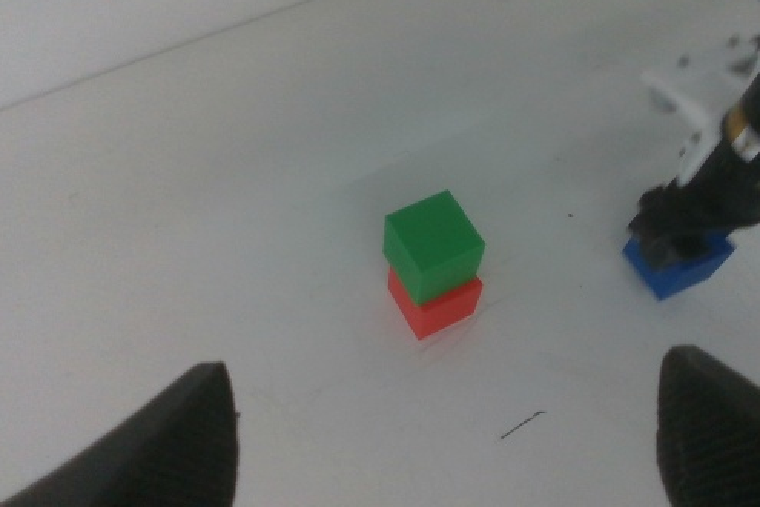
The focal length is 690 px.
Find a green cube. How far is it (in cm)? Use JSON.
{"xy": [435, 245], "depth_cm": 44.5}
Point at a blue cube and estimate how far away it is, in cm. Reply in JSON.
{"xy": [687, 274], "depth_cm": 50.6}
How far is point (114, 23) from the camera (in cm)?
59.5
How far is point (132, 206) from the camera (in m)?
0.581
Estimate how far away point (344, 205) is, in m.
0.594
